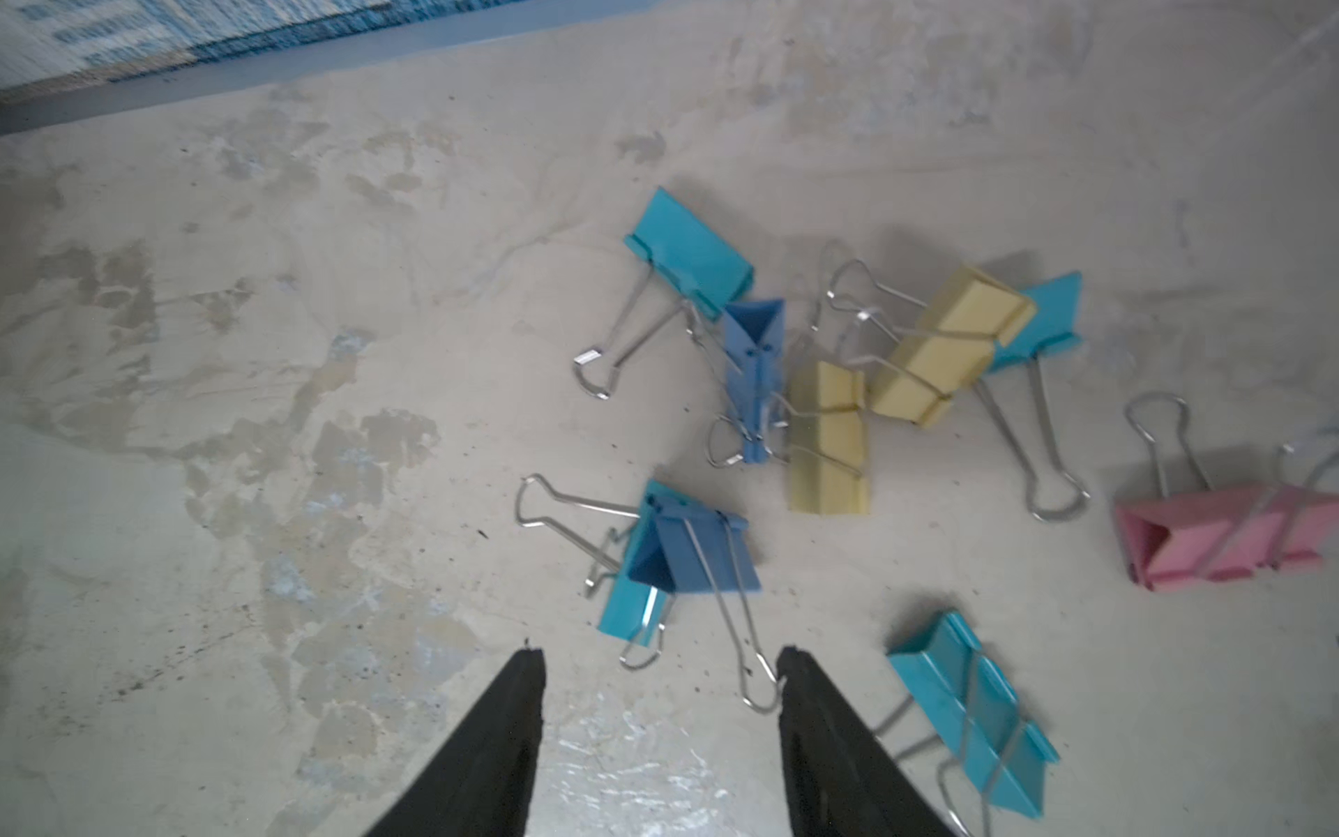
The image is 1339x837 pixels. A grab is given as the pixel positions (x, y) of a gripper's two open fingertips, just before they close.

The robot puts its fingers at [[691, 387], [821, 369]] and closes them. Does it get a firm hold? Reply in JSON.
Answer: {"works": true}

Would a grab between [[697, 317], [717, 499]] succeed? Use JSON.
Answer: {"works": false, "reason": "slips"}

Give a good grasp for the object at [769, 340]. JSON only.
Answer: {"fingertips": [[698, 393], [812, 384]]}

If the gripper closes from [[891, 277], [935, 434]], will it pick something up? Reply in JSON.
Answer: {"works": true}

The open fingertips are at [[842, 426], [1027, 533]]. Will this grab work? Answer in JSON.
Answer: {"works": false, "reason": "finger_hits_object"}

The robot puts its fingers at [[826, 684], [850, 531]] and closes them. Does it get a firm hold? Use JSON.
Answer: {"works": false, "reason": "misses"}

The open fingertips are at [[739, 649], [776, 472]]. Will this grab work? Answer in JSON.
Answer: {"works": false, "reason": "slips"}

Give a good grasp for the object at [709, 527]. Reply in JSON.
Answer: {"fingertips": [[687, 615], [714, 472]]}

